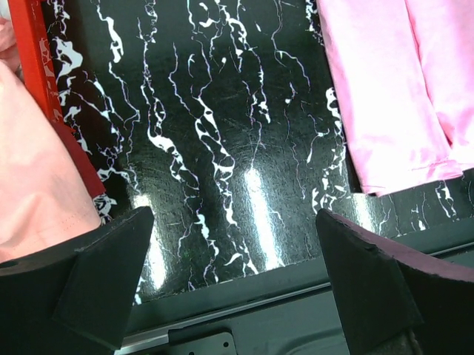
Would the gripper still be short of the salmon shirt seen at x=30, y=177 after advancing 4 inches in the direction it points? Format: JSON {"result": false}
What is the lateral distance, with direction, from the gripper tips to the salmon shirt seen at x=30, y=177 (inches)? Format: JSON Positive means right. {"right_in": -6.4}
